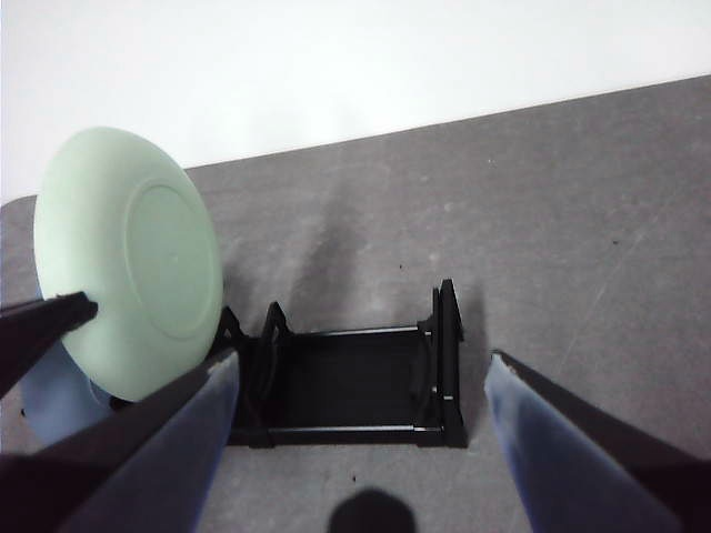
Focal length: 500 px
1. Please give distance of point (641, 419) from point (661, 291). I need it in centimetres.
approx 13.4 cm
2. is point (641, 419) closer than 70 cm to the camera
Yes
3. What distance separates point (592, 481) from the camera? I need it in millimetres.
Around 85 mm.
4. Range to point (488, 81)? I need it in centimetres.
That's 72.0 cm.
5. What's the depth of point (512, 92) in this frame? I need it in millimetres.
Somewhere near 727 mm.
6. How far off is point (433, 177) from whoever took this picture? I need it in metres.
Looks like 0.678 m.
